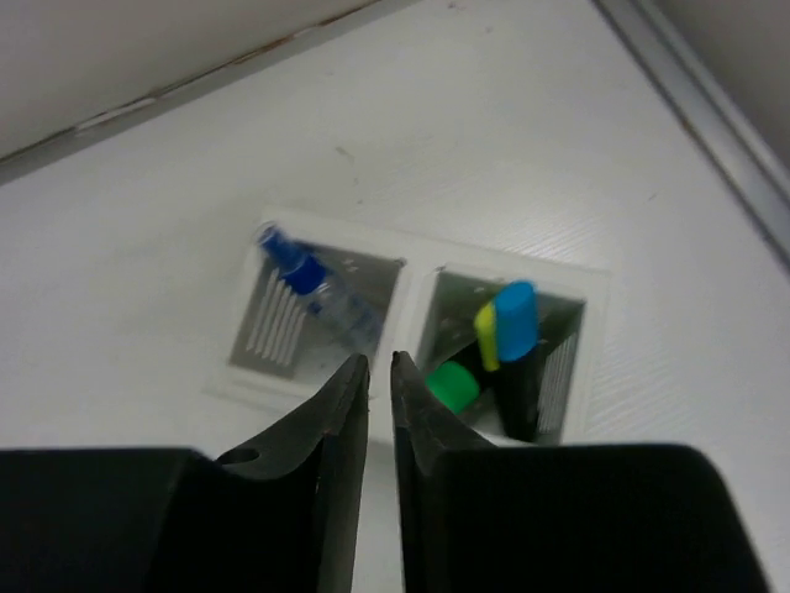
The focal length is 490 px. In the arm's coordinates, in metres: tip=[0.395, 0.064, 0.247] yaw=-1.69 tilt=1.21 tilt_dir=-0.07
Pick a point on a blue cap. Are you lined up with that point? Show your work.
Blue cap: pixel (516, 302)
Where the gripper would land, going straight down: (434, 422)
Offset right in the picture ≈ 0.050 m
Offset up in the picture ≈ 0.041 m
Picture right, in the arm's axes = (cos(yaw), sin(yaw)) = (cos(-1.69), sin(-1.69)) = (-0.119, -0.993)
Picture up, in the arm's axes = (-sin(yaw), cos(yaw)) = (0.993, -0.119)
Move = offset right × picture right + offset up × picture up = 0.050 × (-0.119, -0.993) + 0.041 × (0.993, -0.119) = (0.035, -0.055) m
Goal = tip + move = (0.395, 0.064) + (0.035, -0.055) = (0.430, 0.009) m
Length of the move = √(0.035² + (-0.055)²) = 0.065 m
Lined up (within 0.02 m)? 0.065 ≥ 0.02, so no
